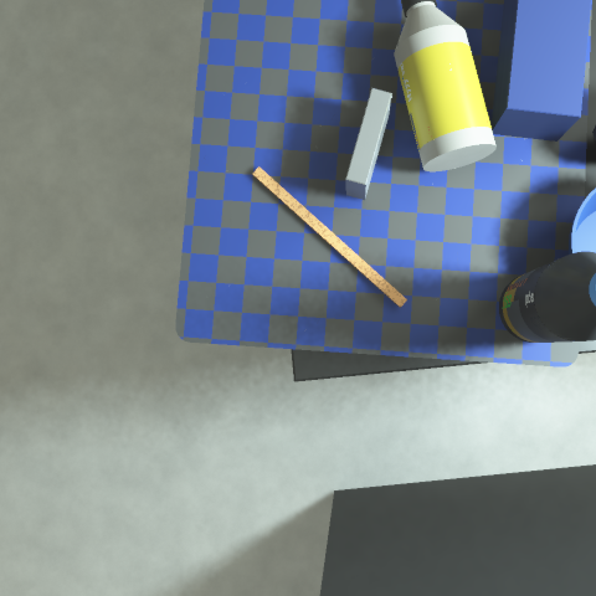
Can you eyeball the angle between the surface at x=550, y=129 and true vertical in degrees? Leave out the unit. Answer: 0
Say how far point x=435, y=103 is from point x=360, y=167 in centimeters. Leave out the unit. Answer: 8.1
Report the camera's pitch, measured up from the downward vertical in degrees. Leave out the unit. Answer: 7
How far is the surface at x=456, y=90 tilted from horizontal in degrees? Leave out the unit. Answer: 8
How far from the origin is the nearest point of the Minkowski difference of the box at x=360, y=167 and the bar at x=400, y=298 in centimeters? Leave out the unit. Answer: 3.5
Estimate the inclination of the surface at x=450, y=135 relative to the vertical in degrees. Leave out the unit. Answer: 72
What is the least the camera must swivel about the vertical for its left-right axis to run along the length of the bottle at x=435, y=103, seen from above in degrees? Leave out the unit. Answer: 77
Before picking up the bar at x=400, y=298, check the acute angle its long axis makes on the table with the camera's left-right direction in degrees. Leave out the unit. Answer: 43
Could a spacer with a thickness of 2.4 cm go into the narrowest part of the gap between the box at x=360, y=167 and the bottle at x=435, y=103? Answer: No.
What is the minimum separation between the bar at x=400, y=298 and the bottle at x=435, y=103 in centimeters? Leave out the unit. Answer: 9.6
